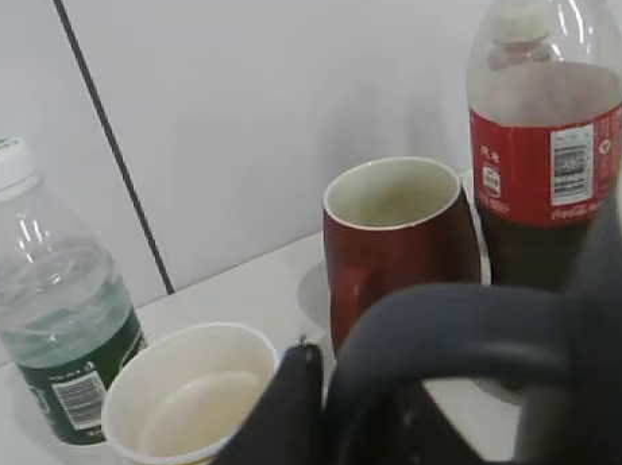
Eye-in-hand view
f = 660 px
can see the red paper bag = no
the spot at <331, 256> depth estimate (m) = 0.364
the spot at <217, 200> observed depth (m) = 0.461
